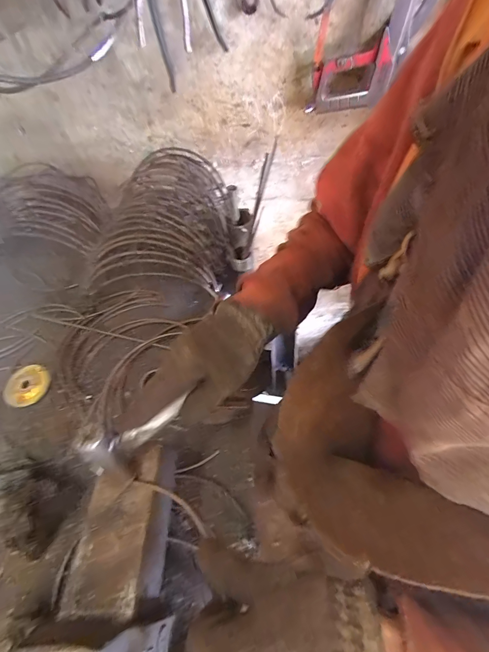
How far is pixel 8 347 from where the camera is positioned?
562 mm

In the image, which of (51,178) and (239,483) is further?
(51,178)

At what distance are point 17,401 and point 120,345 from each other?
179 mm

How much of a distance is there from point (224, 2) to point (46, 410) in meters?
0.752

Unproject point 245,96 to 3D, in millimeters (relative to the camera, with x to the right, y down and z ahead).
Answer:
(2, -467, 624)

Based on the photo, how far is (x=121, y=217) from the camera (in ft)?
1.823

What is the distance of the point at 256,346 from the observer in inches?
12.60

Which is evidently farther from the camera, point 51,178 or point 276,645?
point 51,178

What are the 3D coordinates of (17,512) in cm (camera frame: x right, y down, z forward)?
(-25.7, 21.1, 34.8)

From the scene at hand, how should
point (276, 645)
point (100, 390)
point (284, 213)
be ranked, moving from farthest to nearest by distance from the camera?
point (284, 213)
point (100, 390)
point (276, 645)

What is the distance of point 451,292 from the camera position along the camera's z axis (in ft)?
0.426

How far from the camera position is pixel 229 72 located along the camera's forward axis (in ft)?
1.972

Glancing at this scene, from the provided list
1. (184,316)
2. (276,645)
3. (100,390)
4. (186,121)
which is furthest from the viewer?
(186,121)

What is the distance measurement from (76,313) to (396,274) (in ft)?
1.900

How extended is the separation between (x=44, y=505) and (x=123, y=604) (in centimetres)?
18.3

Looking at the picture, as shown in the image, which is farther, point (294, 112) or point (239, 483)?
point (294, 112)

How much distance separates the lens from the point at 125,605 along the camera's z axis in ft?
0.846

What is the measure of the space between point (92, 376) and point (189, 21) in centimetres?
62.7

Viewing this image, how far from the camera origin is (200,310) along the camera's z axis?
618 millimetres

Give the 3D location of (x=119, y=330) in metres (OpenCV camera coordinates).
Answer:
(-0.237, 0.009, 0.585)

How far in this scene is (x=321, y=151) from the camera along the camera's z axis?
2.462 ft

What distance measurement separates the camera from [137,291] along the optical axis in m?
0.635

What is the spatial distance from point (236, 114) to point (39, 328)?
594 mm
